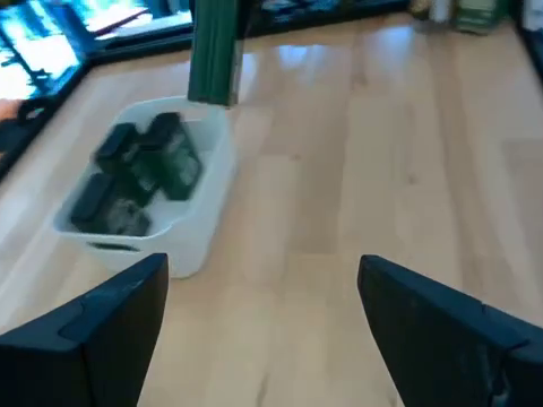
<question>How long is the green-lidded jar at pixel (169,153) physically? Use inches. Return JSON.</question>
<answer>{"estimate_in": 3.6}</answer>
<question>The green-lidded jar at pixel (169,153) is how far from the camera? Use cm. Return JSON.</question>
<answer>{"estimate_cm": 37.7}</answer>
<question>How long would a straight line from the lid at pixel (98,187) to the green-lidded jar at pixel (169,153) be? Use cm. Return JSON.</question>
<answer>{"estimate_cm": 7.8}</answer>
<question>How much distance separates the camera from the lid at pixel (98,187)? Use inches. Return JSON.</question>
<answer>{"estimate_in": 13.8}</answer>
